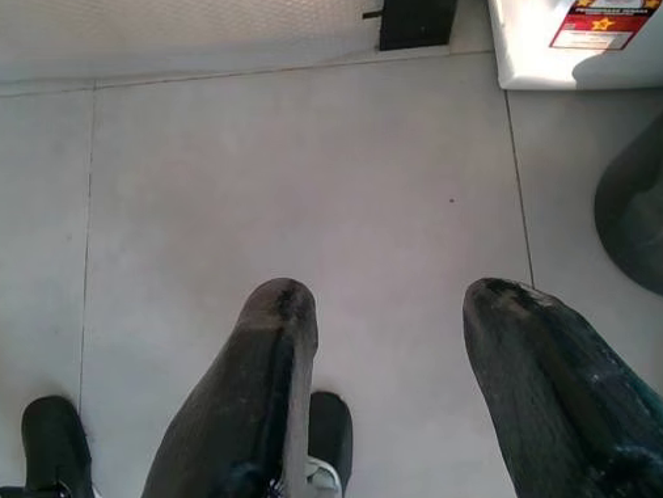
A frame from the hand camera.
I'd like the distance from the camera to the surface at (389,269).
about 67.7cm
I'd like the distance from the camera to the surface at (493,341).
about 8.6cm
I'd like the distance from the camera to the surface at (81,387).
about 66.8cm
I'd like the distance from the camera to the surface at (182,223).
about 71.0cm
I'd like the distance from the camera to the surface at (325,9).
about 65.8cm
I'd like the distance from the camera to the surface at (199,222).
about 70.9cm
